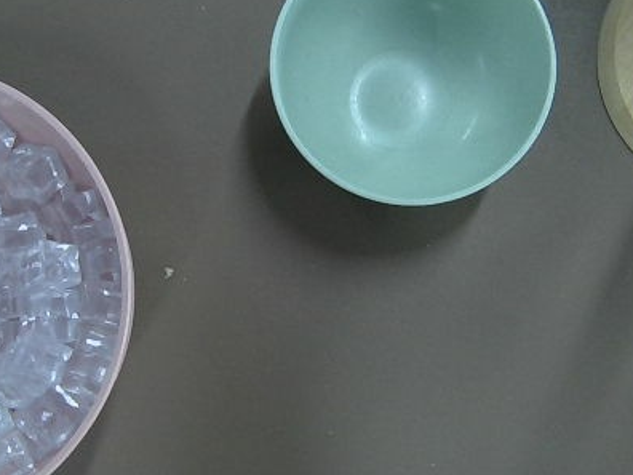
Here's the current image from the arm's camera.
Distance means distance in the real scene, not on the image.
how far is it point <83, 411> to point <232, 303>
Round it. Tell me briefly.
Answer:
Around 0.11 m, point to point.
how far is it point <593, 232> to point <208, 421>
Round it. Tell me briefly.
Answer:
Around 0.23 m, point to point.
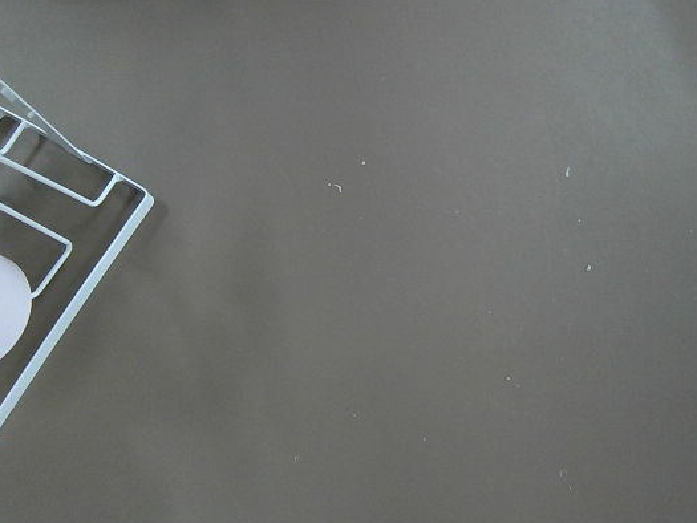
how far is it point <539, 455> to point <633, 519>
Round it. Tell me briefly.
Answer:
Around 0.07 m, point to point.
how far is it point <152, 260> to point <40, 522>
Round it. Tell me briefly.
Answer:
Around 0.18 m, point to point.
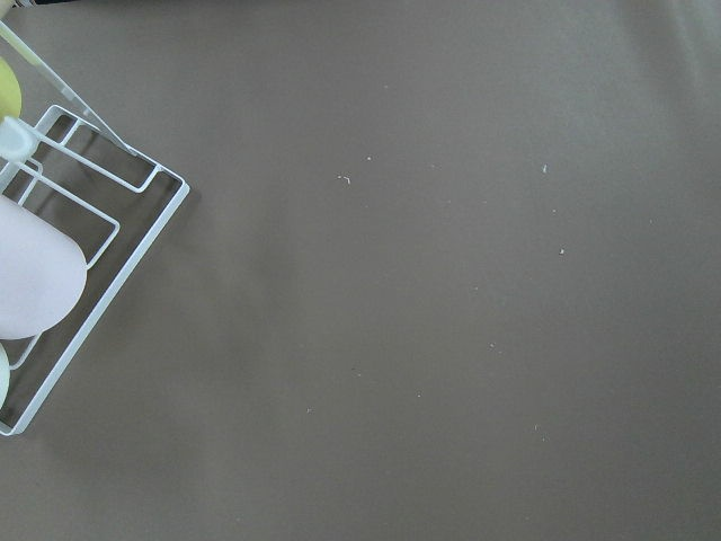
how far is it point <699, 159> to point <121, 70>
Round it. Tell me briefly.
Answer:
Around 0.49 m, point to point.
how far is it point <261, 347> to point <480, 201>
Round it. Tell me briefly.
Answer:
Around 0.21 m, point to point.
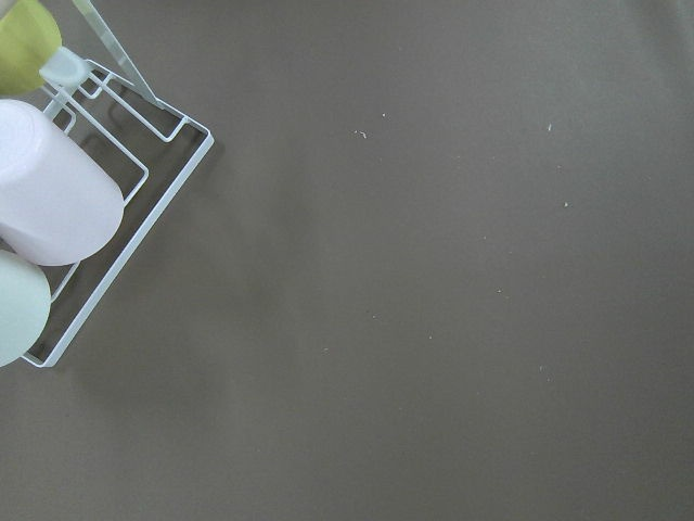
how far is it point <606, 403> to point <31, 239>
Round it. Tell me briefly.
Answer:
Around 0.42 m, point to point.
how far is it point <23, 15> to point <437, 458>
Round it. Tell me briefly.
Answer:
Around 0.41 m, point to point.
